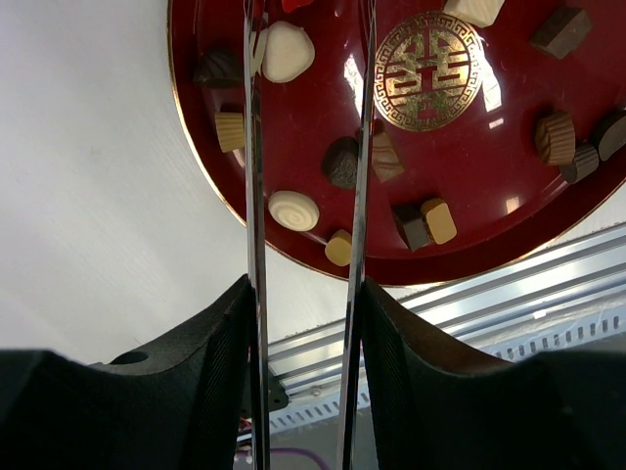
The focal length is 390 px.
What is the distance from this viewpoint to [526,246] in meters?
0.281

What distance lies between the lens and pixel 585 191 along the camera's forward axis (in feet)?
0.870

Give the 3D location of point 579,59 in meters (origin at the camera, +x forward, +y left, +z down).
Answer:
(0.232, -0.162, -0.108)

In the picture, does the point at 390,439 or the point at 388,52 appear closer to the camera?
the point at 390,439

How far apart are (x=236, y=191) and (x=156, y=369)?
0.210 m

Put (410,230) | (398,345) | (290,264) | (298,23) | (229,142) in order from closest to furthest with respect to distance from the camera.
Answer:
(398,345) → (298,23) → (229,142) → (410,230) → (290,264)

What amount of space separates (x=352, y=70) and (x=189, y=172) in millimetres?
131

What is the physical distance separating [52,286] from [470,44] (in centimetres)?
36.6

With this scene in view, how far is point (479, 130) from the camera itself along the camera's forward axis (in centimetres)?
25.5

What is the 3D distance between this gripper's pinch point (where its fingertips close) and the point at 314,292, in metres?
0.187

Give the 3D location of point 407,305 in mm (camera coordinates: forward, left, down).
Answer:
(345, -84, 62)

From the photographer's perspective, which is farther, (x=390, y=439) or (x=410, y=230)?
(x=410, y=230)

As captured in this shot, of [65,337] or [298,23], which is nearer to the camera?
[298,23]

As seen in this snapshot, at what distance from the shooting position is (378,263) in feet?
0.998

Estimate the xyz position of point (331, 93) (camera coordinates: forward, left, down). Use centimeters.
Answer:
(24.0, -1.1, -9.0)

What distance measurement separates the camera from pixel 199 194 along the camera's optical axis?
11.05 inches

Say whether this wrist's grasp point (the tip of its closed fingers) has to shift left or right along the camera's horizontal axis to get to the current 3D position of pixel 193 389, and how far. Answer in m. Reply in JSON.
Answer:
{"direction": "left", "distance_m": 0.017}

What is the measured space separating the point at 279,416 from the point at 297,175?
0.287m

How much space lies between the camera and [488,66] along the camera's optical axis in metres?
0.233

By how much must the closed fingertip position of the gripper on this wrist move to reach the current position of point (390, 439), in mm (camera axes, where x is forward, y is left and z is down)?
(-63, -21, 28)

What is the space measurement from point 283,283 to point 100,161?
166 millimetres

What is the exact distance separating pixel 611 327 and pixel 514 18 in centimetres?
30.6

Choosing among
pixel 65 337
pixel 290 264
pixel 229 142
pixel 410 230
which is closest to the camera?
pixel 229 142

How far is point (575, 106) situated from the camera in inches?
9.72

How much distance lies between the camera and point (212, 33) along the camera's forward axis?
0.219 metres

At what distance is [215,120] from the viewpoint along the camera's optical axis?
243mm

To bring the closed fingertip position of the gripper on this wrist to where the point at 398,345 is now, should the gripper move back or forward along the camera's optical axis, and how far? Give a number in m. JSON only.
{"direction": "back", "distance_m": 0.065}
